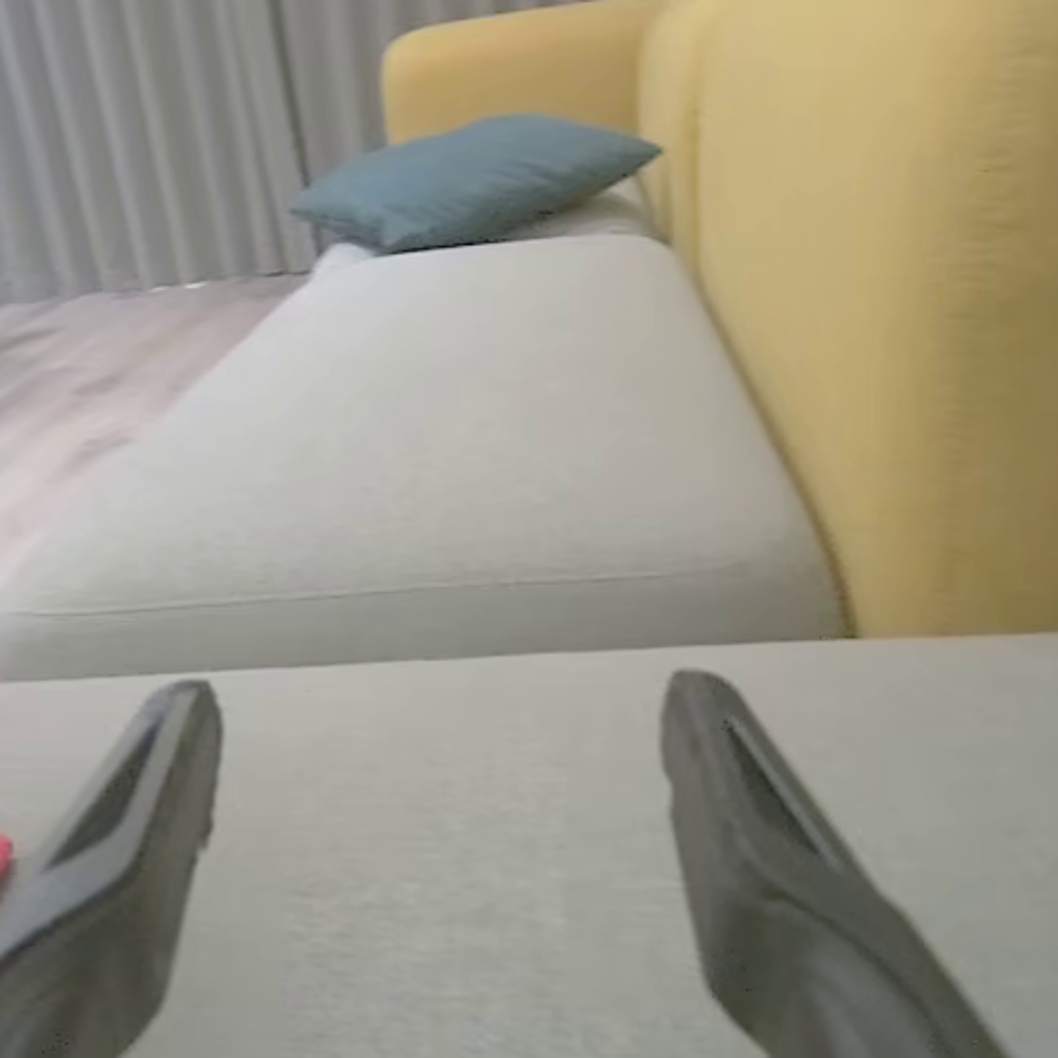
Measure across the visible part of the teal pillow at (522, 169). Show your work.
Actual size ≈ 52.1 cm
Endpoints: (319, 227), (633, 138)
Size in pixels = √((633 − 319)² + (227 − 138)²) = 326 px
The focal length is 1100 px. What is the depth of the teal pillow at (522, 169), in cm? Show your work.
Depth = focal length × actual size ÷ size in pixels = 1100 × 52.1 ÷ 326 = 175.8 cm
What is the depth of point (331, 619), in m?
0.68
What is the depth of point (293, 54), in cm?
355.3
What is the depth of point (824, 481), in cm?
72.4
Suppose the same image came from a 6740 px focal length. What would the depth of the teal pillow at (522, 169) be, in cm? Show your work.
Depth = focal length × actual size ÷ size in pixels = 6740 × 52.1 ÷ 326 = 1077.2 cm
